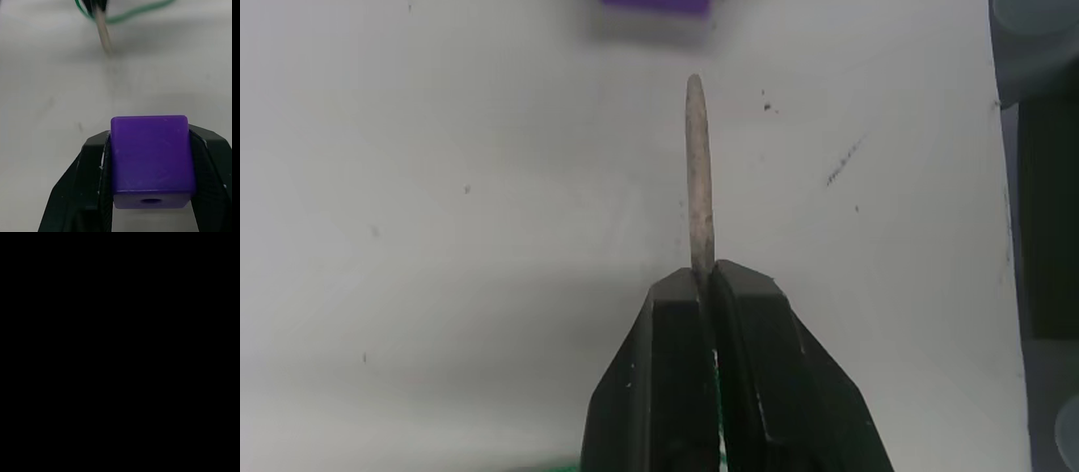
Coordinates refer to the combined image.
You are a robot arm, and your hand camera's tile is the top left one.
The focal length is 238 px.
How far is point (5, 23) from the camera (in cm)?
18.7
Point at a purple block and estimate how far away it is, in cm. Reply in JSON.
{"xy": [153, 159], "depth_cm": 7.9}
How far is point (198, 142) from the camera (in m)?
0.078
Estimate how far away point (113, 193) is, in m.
0.074
